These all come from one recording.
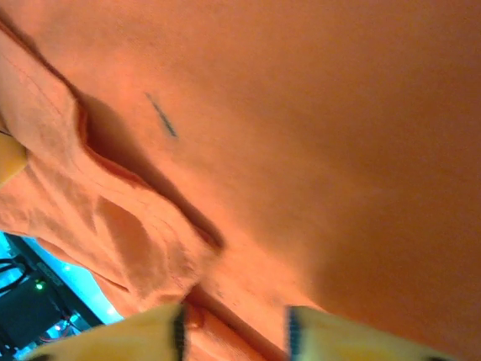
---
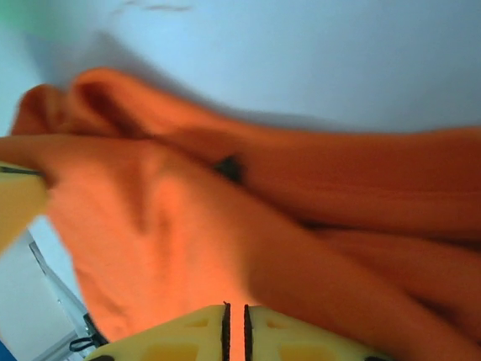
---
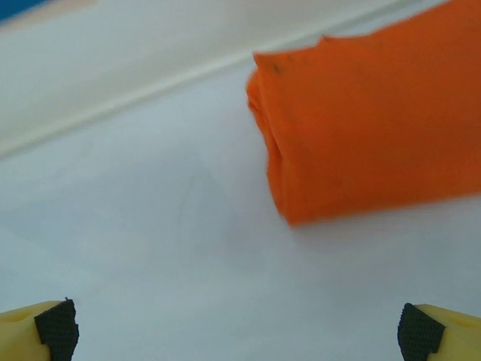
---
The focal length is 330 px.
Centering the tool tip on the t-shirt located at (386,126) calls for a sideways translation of 0.117 metres to the right.
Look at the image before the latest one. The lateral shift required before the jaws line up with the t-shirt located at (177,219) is 0.021 metres to the left.
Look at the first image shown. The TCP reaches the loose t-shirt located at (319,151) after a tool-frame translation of 0.017 metres to the right, 0.050 metres up and 0.001 metres back.
